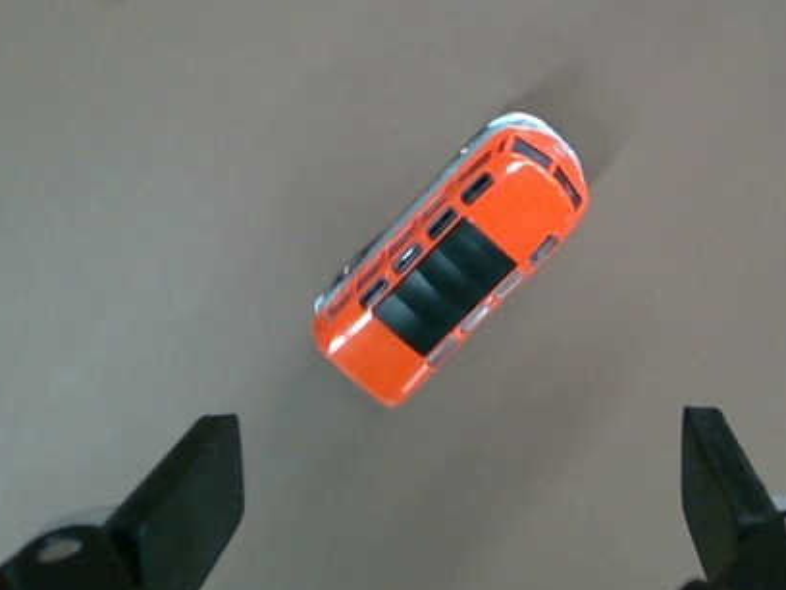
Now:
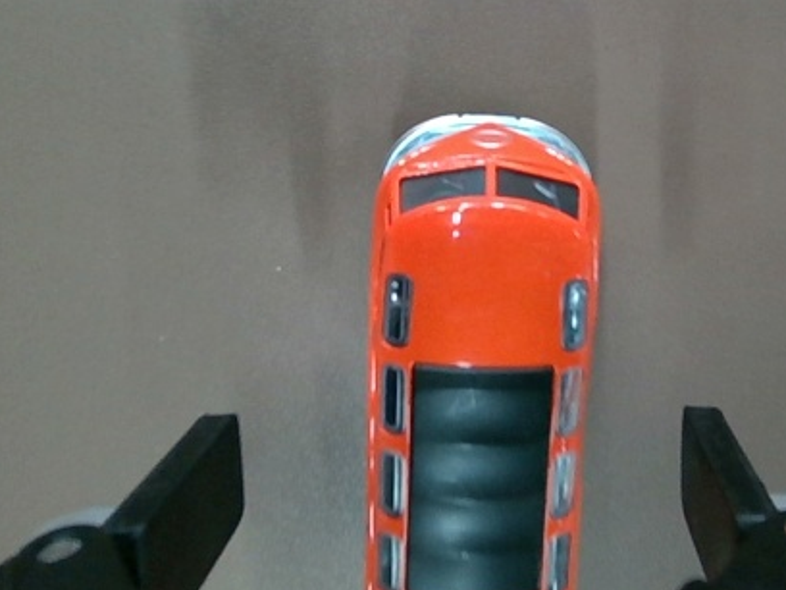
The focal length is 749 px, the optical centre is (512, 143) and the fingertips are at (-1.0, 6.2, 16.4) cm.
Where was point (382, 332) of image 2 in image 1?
[461, 191]
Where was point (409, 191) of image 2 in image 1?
[516, 144]
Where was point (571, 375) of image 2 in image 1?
[520, 273]
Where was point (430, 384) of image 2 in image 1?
[463, 230]
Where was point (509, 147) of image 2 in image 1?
[564, 159]
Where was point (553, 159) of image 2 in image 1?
[578, 179]
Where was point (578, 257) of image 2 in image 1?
[562, 227]
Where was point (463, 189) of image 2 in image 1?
[539, 162]
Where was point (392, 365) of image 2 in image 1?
[453, 208]
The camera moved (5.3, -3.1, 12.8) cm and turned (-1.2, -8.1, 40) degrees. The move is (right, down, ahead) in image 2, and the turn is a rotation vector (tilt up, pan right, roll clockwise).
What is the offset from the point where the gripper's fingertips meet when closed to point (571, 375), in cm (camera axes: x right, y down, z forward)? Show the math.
In image 1: (520, 273)
Lens distortion: small
With the camera's turn undone = (520, 273) rotated by (1.2, 8.1, -40) degrees = (696, 188)
Shift in y = 188 - 375 = -187 px
Pixels from centre = 188 - 143 = 45 px
Depth = (focal length · move down - pixels from centre · move ahead) / shift = (749 · (-3.1) - 45 · 12.8) / (-187) = (-2321.9 - 576) / (-187) = -2897.9 / (-187) = 15.5 cm
Right of the camera = (x - centre x) · depth / focal length = (571 - 512) · 15.5 / 749 = 1.2 cm
Down from the camera = (y - centre y) · depth / focal length = (375 - 143) · 15.5 / 749 = 4.8 cm
Offset = (right, down, depth) - fingertips = (1.2, 4.8, 15.5) - (-1.0, 6.2, 16.4) = (2.2, -1.4, -0.9) cm
Between the fingers? maybe
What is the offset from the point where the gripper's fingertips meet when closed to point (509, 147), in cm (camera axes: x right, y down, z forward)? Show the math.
In image 1: (564, 159)
Lens distortion: small
With the camera's turn undone = (564, 159) rotated by (1.2, 8.1, -40) degrees = (656, 71)
Shift in x = 656 - 509 = 147 px
Pixels from centre = 656 - 512 = 144 px
Depth = (focal length · move right - pixels from centre · move ahead) / shift = (749 · 5.3 - 144 · 12.8) / 147 = (3969.7 - 1843.2) / 147 = 2126.5 / 147 = 14.5 cm
Right of the camera = (x - centre x) · depth / focal length = (509 - 512) · 14.5 / 749 = -0.1 cm
Down from the camera = (y - centre y) · depth / focal length = (147 - 143) · 14.5 / 749 = 0.1 cm
Offset = (right, down, depth) - fingertips = (-0.1, 0.1, 14.5) - (-1.0, 6.2, 16.4) = (0.9, -6.1, -1.9) cm
Between the fingers? no
